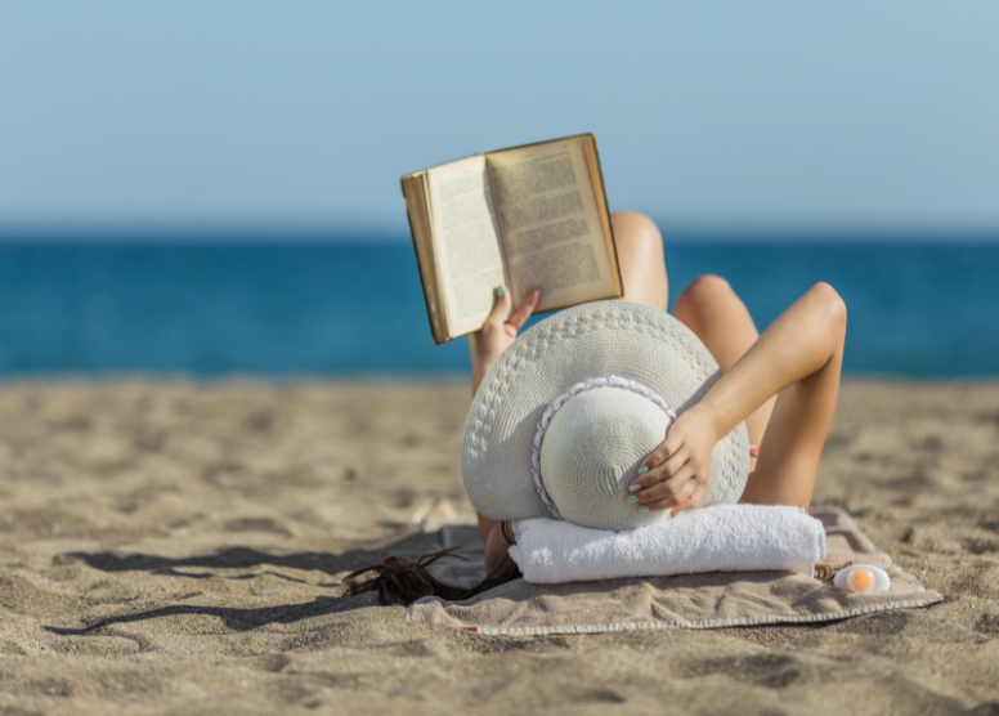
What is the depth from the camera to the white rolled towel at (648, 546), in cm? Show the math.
Edges: (509, 548), (824, 538)
Real size across the line of sight ≈ 35.2 cm
Size in the image = √((824 − 509)² + (548 − 538)²) = 315 px
Focal length ≈ 2780 px
Depth = focal length × real size / size in the image = 2780 × 35.2 / 315 = 310.7 cm
